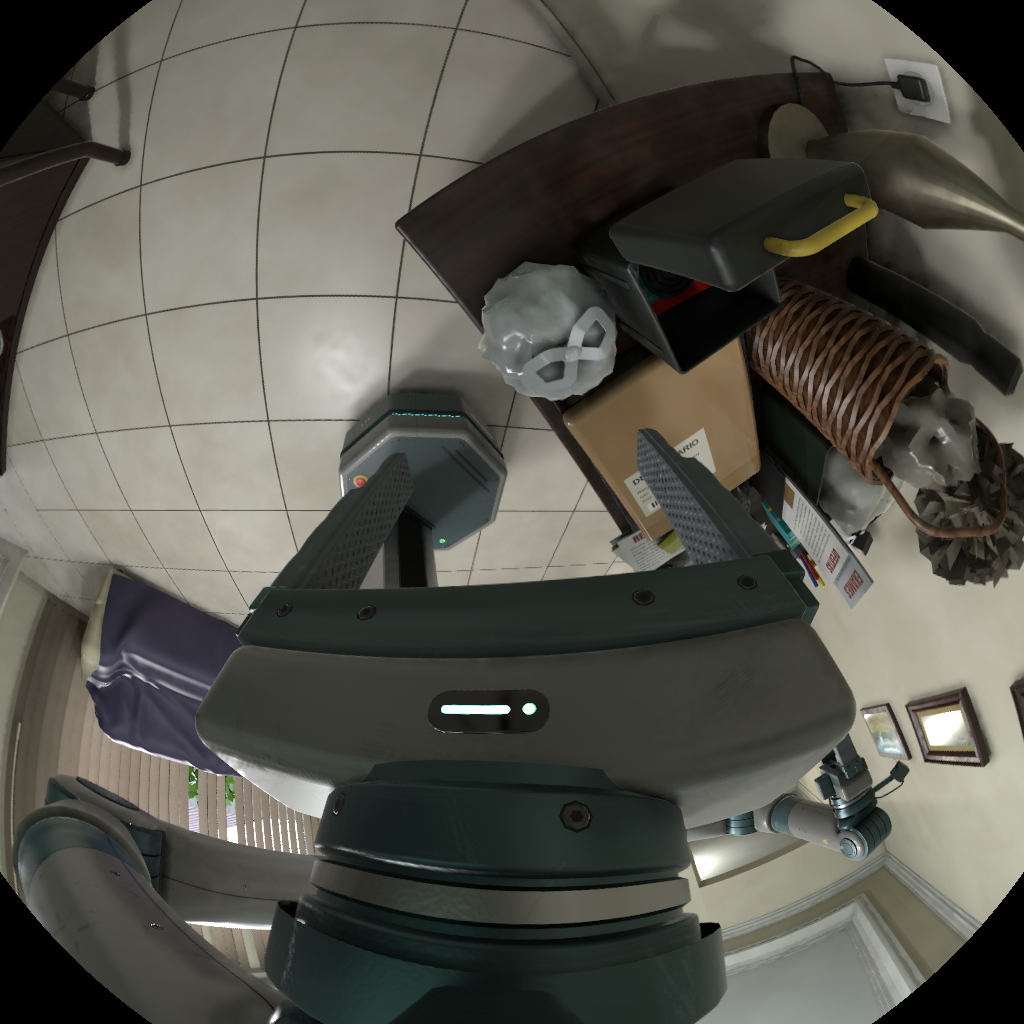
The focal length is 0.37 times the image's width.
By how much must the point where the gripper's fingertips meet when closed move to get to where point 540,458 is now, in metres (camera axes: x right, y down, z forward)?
(0.113, -0.192, 1.343)

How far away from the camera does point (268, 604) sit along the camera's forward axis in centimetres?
8.1

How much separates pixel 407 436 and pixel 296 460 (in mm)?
571

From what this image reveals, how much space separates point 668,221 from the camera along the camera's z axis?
15.7 centimetres

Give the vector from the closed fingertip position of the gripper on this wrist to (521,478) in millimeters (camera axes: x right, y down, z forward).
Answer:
(35, -114, 1399)

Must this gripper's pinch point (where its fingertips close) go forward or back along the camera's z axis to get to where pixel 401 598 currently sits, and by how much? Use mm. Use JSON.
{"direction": "back", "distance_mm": 126}

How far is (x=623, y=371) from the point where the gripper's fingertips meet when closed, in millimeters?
281

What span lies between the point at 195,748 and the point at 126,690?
0.593 metres

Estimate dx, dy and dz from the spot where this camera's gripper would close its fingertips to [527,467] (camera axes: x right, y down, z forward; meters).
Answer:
(0.059, -0.157, 1.363)

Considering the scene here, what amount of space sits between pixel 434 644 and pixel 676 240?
209 mm

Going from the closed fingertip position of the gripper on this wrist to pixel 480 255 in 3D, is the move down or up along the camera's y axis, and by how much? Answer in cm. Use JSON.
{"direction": "up", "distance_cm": 22.5}

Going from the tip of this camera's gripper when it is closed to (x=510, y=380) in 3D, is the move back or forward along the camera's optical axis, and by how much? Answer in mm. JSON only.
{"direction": "forward", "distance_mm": 150}

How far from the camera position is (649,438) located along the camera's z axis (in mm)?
180

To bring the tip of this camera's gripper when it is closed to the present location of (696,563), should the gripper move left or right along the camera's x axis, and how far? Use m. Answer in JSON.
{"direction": "right", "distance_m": 0.061}

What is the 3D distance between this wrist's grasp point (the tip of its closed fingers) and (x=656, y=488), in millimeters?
75

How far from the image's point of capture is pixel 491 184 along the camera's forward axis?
261 mm

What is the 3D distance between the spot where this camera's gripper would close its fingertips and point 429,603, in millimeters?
139

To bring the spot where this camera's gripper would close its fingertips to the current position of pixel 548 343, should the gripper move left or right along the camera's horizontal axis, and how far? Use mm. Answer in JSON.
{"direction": "right", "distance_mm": 27}

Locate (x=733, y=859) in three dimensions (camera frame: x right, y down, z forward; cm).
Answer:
(246.5, 386.7, 238.0)

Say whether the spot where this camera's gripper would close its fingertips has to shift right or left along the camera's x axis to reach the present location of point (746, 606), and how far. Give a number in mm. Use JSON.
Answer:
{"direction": "right", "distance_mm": 41}
